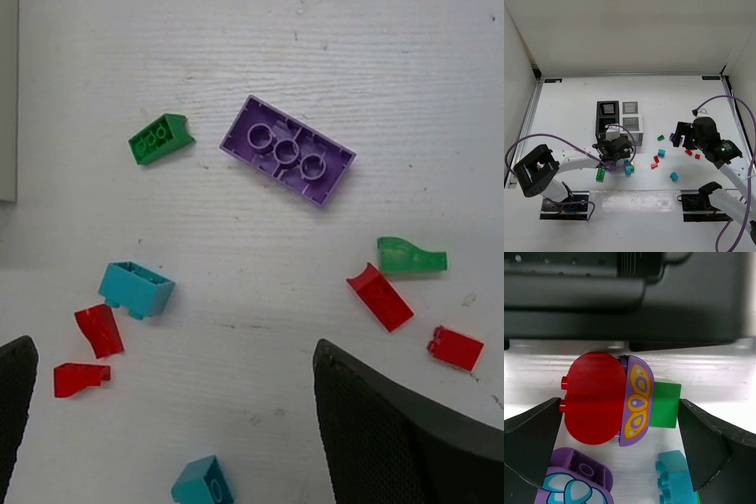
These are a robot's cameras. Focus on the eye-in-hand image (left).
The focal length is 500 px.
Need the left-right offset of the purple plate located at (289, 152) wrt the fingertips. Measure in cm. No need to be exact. Right 6 centimeters
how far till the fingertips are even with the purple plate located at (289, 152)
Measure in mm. About 146 millimeters
